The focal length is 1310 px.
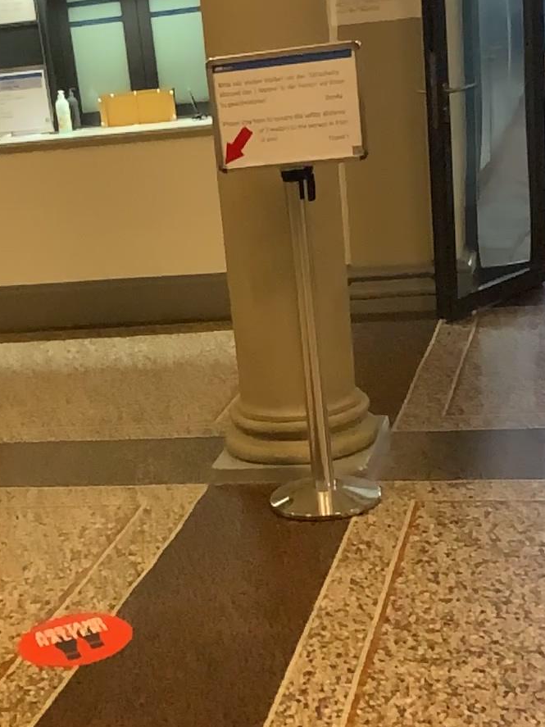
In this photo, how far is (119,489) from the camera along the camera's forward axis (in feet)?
14.4

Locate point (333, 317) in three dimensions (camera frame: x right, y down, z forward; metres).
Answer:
(0.19, -0.14, 4.08)

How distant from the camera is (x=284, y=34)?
4020mm

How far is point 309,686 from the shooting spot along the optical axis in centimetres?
296

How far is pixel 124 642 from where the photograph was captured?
3.25 meters

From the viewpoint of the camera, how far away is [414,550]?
365 centimetres

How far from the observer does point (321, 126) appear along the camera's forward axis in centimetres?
379

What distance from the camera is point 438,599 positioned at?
3338 millimetres

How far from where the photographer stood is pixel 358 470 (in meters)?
4.23

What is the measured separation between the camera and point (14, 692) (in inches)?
120
